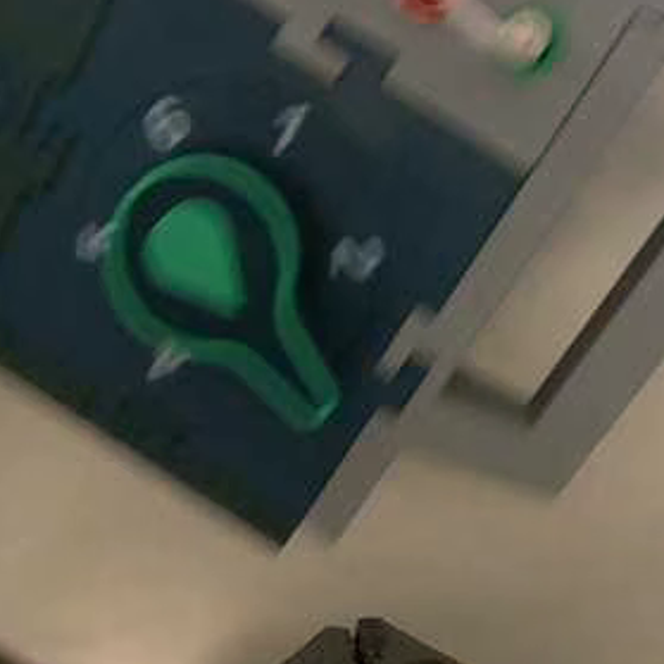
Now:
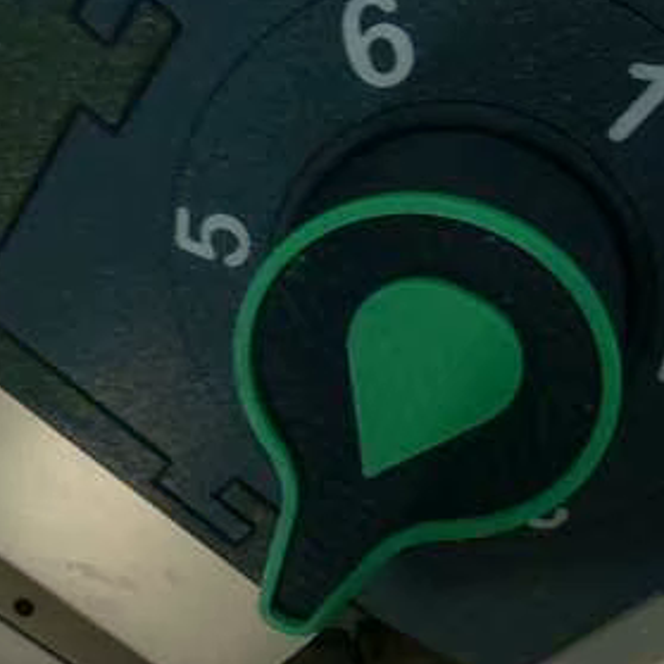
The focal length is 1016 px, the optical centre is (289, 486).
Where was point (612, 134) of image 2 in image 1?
[279, 147]
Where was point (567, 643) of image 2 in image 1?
[338, 461]
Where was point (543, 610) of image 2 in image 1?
[319, 440]
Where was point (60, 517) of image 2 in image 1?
[35, 592]
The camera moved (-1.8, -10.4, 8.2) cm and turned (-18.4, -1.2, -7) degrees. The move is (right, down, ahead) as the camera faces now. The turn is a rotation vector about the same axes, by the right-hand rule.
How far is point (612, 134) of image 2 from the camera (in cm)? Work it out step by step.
Match in image 1: (279, 147)
Lens distortion: small
Corrected for the turn = (279, 147) rotated by (18.4, 1.2, 7) degrees = (372, -272)
Shift in y = -272 - 134 = -406 px
Pixels from centre = -272 - 486 = -758 px
Depth = (focal length × move down - pixels from centre × move ahead) / shift = (1016 × (-10.4) - (-758) × 8.2) / (-406) = (-10566.4 - (-6215.6)) / (-406) = -4350.8 / (-406) = 10.7 cm
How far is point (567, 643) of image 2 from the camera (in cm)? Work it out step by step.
Match in image 1: (338, 461)
Lens distortion: small
Corrected for the turn = (338, 461) rotated by (18.4, 1.2, 7) degrees = (387, 129)
Shift in y = 129 - 643 = -514 px
Pixels from centre = 129 - 486 = -357 px
Depth = (focal length × move down - pixels from centre × move ahead) / shift = (1016 × (-10.4) - (-357) × 8.2) / (-514) = (-10566.4 - (-2927.4)) / (-514) = -7639 / (-514) = 14.9 cm
